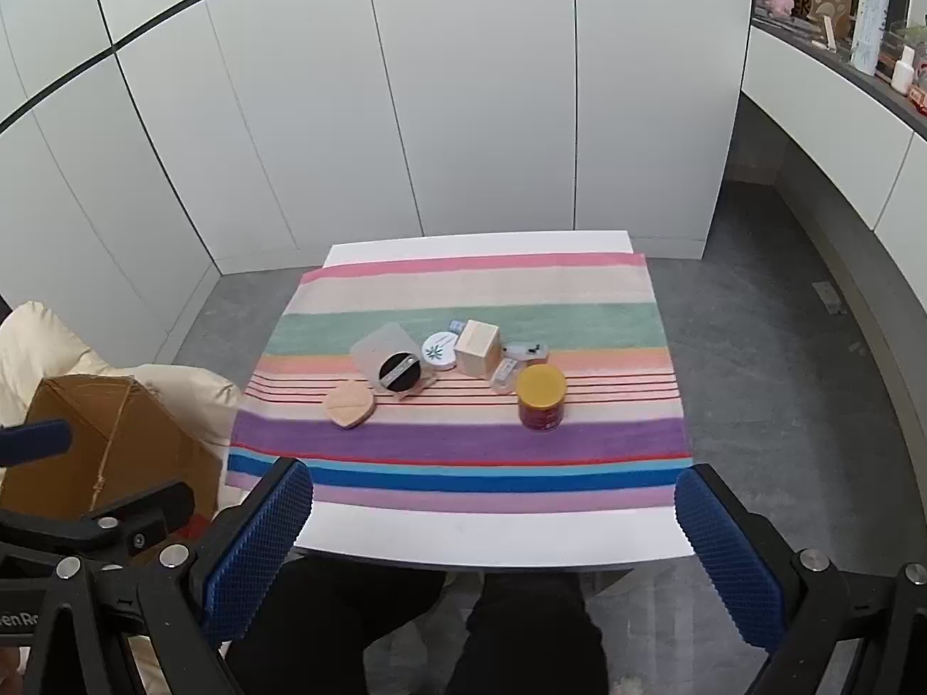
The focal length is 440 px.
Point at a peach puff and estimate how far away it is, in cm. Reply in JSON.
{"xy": [349, 406], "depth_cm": 53.5}
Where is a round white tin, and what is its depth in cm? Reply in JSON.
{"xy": [440, 351], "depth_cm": 57.6}
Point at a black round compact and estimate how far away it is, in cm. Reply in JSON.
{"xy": [398, 372], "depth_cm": 52.6}
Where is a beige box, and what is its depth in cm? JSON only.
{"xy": [479, 347], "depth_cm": 53.0}
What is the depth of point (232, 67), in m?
0.870
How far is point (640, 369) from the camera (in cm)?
54.7
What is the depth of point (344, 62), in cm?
89.6
